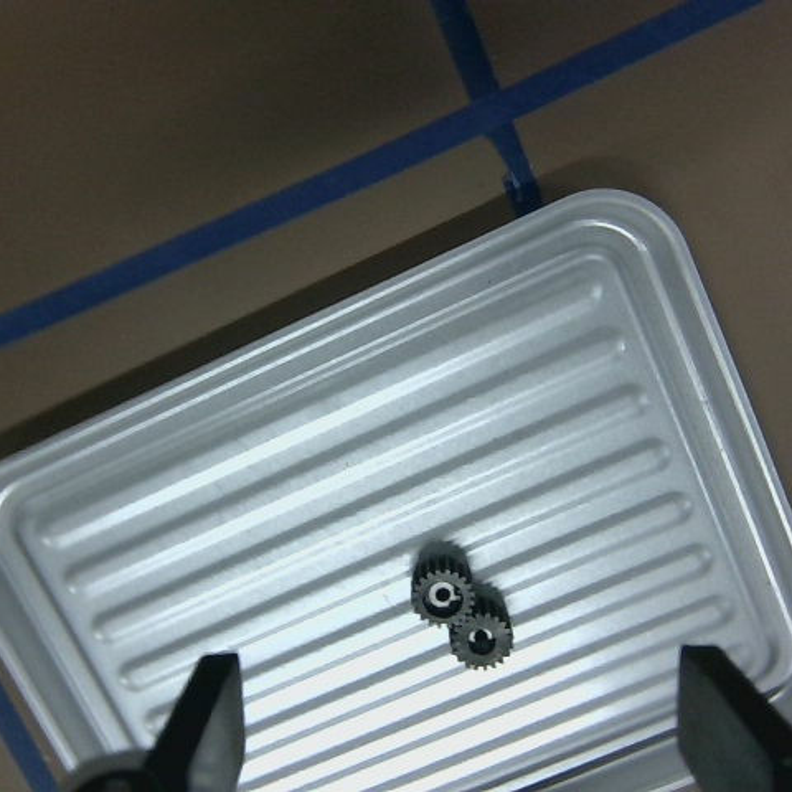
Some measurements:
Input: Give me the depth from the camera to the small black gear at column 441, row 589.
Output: Approximately 25.9 centimetres.
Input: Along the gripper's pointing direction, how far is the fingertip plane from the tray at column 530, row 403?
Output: Approximately 9.9 centimetres.
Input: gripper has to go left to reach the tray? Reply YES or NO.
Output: NO.
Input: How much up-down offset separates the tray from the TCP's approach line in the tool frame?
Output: 4.5 centimetres up.
